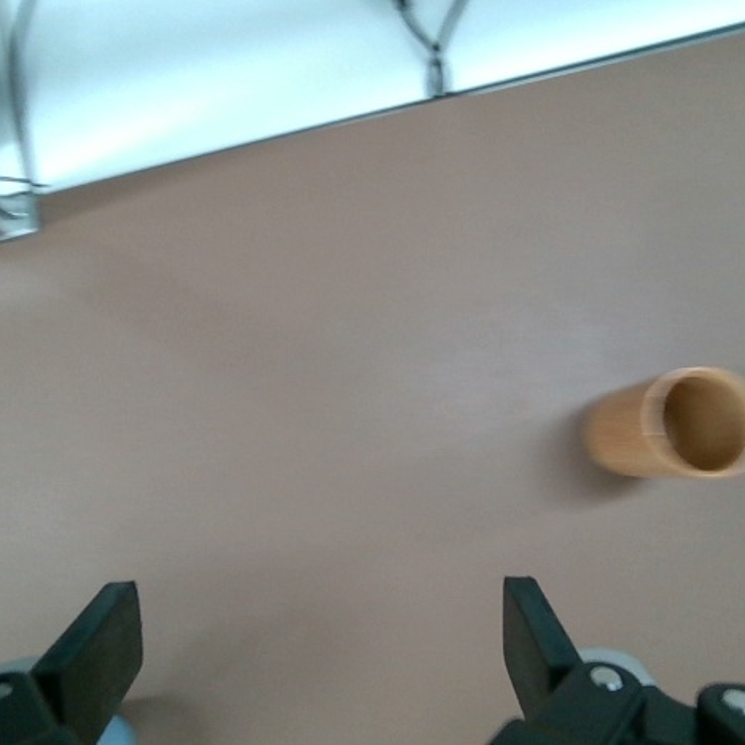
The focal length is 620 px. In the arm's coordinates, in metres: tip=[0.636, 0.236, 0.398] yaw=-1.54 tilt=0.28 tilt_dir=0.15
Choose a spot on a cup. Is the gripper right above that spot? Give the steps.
Cup: at (690, 422)
Where the gripper would land: (365, 504)
Gap right in the picture ≈ 0.267 m
Gap up in the picture ≈ 0.063 m
Picture right, in the arm's axes = (cos(yaw), sin(yaw)) = (cos(-1.54), sin(-1.54)) = (0.031, -1.000)
Picture up, in the arm's axes = (-sin(yaw), cos(yaw)) = (1.000, 0.031)
Move = gap right * picture right + gap up * picture up = 0.267 * (0.031, -1.000) + 0.063 * (1.000, 0.031) = (0.071, -0.265) m
Target = tip + move = (0.636, 0.236) + (0.071, -0.265) = (0.707, -0.029) m
Distance to move = sqrt(0.071^2 + (-0.265)^2) = 0.274 m
Lined up (within 0.02 m)? 0.274 >= 0.02, so no
